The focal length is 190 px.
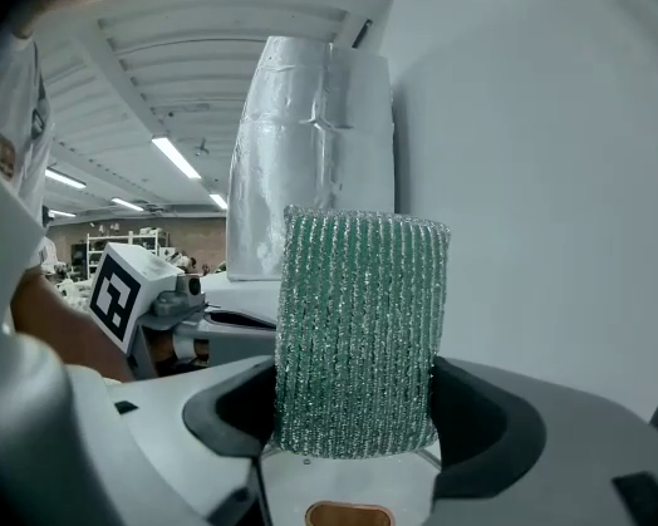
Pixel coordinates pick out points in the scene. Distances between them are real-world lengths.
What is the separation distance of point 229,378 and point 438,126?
1.790 feet

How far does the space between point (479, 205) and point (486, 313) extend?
0.192 m

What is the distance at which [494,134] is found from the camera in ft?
0.726

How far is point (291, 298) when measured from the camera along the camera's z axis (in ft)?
0.325

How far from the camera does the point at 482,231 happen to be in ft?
0.864

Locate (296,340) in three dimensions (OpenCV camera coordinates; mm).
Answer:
(-17, 41, 96)

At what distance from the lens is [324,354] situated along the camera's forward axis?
0.311ft

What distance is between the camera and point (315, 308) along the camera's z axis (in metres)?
0.098

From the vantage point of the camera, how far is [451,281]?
1.065 ft

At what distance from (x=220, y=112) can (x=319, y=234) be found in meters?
2.527

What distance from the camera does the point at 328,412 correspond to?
0.088m

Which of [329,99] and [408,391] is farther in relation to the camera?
[329,99]

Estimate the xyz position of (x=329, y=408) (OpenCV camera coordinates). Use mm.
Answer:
(-2, 78, 88)

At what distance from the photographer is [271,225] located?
35.7 cm

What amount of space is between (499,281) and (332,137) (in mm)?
441

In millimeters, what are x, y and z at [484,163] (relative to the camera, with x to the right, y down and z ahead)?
(273, -182, 250)

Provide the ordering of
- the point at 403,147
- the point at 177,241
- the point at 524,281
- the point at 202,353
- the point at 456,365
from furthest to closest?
the point at 177,241 → the point at 403,147 → the point at 524,281 → the point at 202,353 → the point at 456,365

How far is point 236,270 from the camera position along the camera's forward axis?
0.346 meters

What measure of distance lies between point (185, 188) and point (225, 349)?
441.8 cm

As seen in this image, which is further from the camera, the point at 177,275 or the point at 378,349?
the point at 177,275

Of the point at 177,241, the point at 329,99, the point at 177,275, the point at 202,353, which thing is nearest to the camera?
the point at 202,353

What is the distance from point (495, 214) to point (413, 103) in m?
0.417

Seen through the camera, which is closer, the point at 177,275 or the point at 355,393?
the point at 355,393
